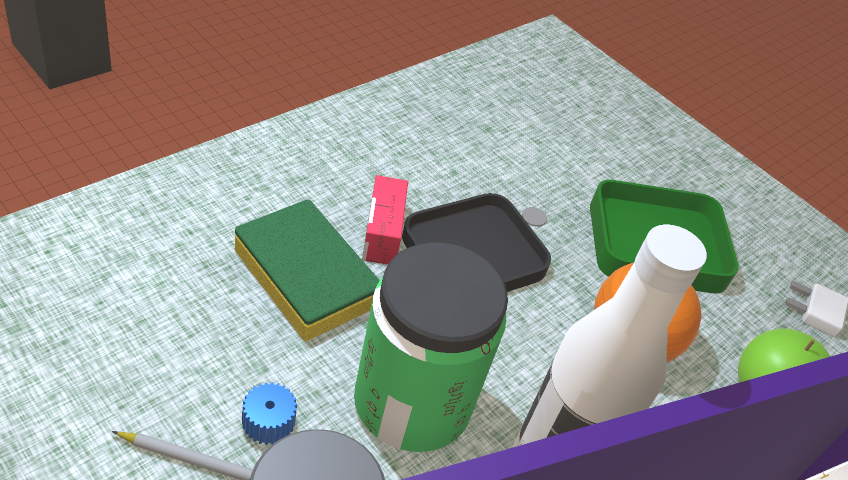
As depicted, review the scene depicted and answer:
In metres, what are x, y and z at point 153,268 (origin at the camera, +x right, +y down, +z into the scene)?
(-0.201, 0.021, 0.659)

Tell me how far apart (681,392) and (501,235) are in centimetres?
19.0

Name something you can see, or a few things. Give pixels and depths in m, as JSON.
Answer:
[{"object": "bottle", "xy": [618, 342], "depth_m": 0.462}, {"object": "tray", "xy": [484, 235], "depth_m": 0.737}]

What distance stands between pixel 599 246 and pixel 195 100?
5.312 ft

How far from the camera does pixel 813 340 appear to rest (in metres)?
0.624

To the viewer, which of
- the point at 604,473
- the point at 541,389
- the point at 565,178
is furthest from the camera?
the point at 565,178

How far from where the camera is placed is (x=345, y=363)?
63.0 centimetres

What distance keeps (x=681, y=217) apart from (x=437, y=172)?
0.730 feet

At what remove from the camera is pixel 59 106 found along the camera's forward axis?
6.768 ft

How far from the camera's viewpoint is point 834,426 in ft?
1.767

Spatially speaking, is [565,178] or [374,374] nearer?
[374,374]

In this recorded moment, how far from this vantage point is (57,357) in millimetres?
594

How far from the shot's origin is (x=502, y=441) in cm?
60.9

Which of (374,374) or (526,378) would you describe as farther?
(526,378)

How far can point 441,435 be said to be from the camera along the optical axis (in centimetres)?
57.6

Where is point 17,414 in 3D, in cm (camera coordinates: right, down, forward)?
(-25.8, 11.1, 56.2)

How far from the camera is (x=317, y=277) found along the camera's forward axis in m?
0.646

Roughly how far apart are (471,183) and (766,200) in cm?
28.6
